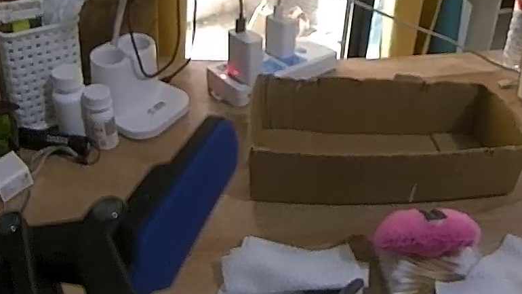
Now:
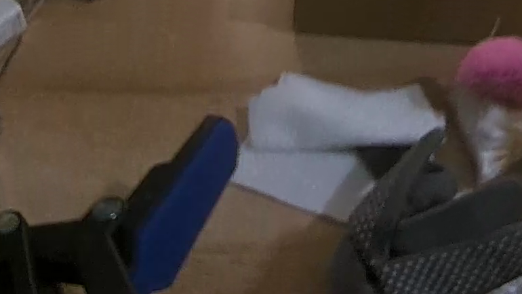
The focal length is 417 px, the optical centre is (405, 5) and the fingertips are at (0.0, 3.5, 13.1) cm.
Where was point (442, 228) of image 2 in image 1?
out of view
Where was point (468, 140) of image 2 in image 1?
[386, 284]
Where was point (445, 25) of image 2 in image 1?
[371, 193]
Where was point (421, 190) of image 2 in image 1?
out of view
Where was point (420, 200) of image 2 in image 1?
out of view
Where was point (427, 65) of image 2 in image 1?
[358, 226]
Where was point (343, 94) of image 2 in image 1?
[291, 252]
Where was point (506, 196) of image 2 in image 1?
out of view
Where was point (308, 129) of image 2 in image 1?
[266, 280]
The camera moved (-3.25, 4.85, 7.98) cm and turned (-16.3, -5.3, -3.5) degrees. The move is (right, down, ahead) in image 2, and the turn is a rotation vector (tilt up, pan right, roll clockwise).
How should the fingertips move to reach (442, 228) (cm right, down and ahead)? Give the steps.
Same point in image 1: out of view, so can't triangulate
Depth ≈ 13.6 cm
Right of the camera ≈ 1.3 cm
Down from the camera ≈ 8.1 cm
From the fingertips = (right, down, depth) − fingertips = (1.3, 8.1, 13.6) − (0.0, 3.5, 13.1) = (1.3, 4.6, 0.5) cm
Between the fingers? no
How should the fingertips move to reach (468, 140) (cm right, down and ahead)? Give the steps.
Same point in image 1: (386, 284)
Lens distortion: too large to triangulate
Depth ≈ 21.8 cm
Right of the camera ≈ 3.5 cm
Down from the camera ≈ 7.4 cm
From the fingertips = (right, down, depth) − fingertips = (3.5, 7.4, 21.8) − (0.0, 3.5, 13.1) = (3.5, 3.9, 8.7) cm
Between the fingers? no
